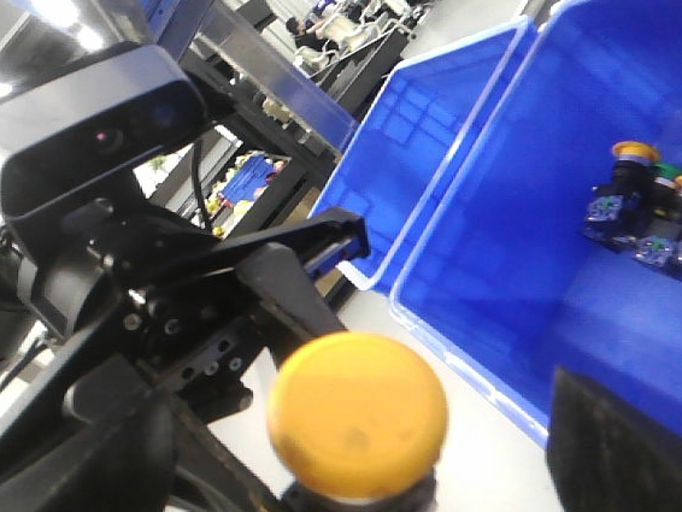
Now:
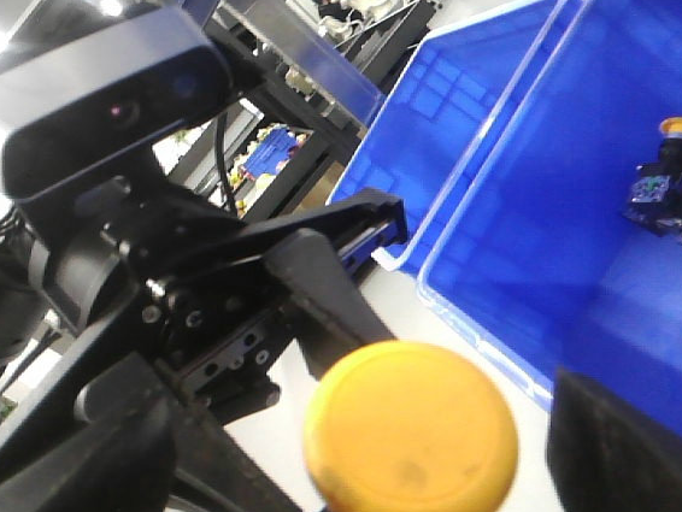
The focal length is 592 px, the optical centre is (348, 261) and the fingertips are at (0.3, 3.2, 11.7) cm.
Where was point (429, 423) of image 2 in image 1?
[370, 396]
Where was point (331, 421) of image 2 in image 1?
[289, 397]
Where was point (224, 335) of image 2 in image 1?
[200, 341]
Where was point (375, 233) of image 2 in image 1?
[339, 248]
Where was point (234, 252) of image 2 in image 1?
[209, 264]
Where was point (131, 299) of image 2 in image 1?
[114, 307]
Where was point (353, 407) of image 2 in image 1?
[308, 385]
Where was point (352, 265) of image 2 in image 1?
[319, 278]
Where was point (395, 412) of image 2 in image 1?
[341, 387]
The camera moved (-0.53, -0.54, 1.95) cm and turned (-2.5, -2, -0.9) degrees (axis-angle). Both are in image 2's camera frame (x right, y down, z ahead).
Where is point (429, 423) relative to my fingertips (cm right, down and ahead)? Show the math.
Same point in image 1: (370, 396)
Lens distortion: small
Corrected for the turn = (370, 396) rotated by (2.5, 2, 0.9) degrees = (389, 370)
Shift in y = 370 - 423 = -53 px
Pixels from centre = 370 - 261 = 109 px
Depth = (focal length * move down - pixels from centre * move ahead) / shift = (592 * (-0.54) - 109 * 1.95) / (-53) = (-319.68 - 212.55) / (-53) = -532.23 / (-53) = 10.0 cm
Right of the camera = (x - centre x) * depth / focal length = (429 - 348) * 10.0 / 592 = 1.4 cm
Down from the camera = (y - centre y) * depth / focal length = (423 - 261) * 10.0 / 592 = 2.7 cm
Offset = (right, down, depth) - fingertips = (1.4, 2.7, 10.0) - (0.3, 3.2, 11.7) = (1.1, -0.5, -1.7) cm
If I closed now, would that point be between the fingertips? yes
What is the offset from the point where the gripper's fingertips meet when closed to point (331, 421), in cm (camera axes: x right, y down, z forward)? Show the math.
Same point in image 1: (289, 397)
Lens distortion: small
Corrected for the turn = (289, 397) rotated by (2.5, 2, 0.9) degrees = (308, 369)
Shift in y = 369 - 421 = -52 px
Pixels from centre = 369 - 261 = 108 px
Depth = (focal length * move down - pixels from centre * move ahead) / shift = (592 * (-0.54) - 108 * 1.95) / (-52) = (-319.68 - 210.6) / (-52) = -530.28 / (-52) = 10.2 cm
Right of the camera = (x - centre x) * depth / focal length = (331 - 348) * 10.2 / 592 = -0.3 cm
Down from the camera = (y - centre y) * depth / focal length = (421 - 261) * 10.2 / 592 = 2.8 cm
Offset = (right, down, depth) - fingertips = (-0.3, 2.8, 10.2) - (0.3, 3.2, 11.7) = (-0.6, -0.4, -1.5) cm
If I closed now, would that point be between the fingertips? yes
